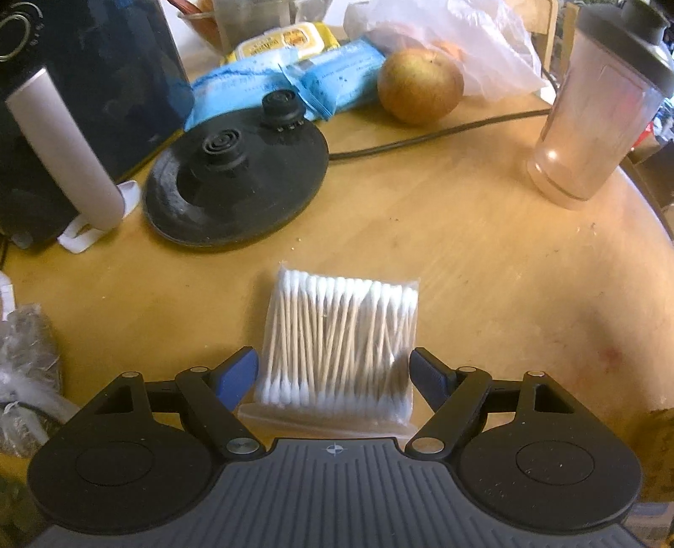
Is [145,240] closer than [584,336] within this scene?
No

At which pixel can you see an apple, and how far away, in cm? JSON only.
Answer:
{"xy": [419, 87], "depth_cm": 21.2}

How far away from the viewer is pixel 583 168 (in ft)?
0.59

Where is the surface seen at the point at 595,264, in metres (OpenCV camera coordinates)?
(0.221, -0.014, 0.195)

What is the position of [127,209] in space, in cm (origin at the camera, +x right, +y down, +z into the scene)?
(-17.2, -6.0, 21.5)

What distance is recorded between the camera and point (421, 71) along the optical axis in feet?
0.68

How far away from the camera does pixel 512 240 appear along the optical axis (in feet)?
0.67

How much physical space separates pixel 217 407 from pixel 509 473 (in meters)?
0.07

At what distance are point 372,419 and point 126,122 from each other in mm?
283

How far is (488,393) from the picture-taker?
0.09 m

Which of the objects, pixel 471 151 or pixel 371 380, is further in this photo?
pixel 471 151

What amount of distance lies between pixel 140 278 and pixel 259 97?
0.632 ft

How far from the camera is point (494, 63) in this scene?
9.30 inches

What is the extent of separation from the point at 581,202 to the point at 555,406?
0.778 feet

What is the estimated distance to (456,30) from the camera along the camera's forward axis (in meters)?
0.21

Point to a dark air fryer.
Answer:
(84, 106)

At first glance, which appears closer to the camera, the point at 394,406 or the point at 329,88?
the point at 394,406

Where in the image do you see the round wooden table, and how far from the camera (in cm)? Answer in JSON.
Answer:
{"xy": [485, 270], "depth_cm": 19.3}

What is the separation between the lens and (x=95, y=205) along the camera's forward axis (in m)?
0.16

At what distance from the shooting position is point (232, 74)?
0.26 meters
